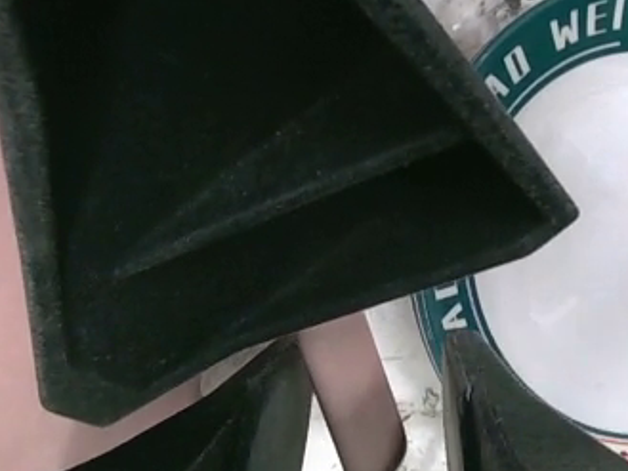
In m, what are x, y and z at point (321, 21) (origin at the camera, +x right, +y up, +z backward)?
(0.001, 0.021, -0.073)

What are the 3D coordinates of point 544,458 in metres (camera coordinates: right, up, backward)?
(0.026, -0.025, -0.080)

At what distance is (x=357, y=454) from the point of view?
12.4 cm

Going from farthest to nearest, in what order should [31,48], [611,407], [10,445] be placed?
[611,407] → [10,445] → [31,48]

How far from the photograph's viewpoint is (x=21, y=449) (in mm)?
135

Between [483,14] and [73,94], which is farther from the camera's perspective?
[483,14]

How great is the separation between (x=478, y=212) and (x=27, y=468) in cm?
9.6

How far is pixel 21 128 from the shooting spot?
0.233ft

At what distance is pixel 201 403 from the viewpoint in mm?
105

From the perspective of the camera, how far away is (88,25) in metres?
0.07

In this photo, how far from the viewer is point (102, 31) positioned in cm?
7.0

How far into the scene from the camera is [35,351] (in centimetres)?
10.4

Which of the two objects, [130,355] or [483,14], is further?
[483,14]

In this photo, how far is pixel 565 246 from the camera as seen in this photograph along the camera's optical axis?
0.27 meters

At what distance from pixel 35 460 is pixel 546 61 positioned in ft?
0.69

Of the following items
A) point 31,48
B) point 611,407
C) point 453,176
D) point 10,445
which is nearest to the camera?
point 31,48

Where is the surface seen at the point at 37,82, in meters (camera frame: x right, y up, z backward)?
(-0.023, 0.013, -0.067)

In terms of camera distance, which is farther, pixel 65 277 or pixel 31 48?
pixel 65 277

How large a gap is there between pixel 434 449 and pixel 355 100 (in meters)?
0.23

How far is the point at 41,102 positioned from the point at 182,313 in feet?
0.14

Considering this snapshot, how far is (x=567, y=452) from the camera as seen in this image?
81 millimetres

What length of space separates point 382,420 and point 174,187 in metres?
0.06

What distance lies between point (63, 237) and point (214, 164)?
0.064 ft
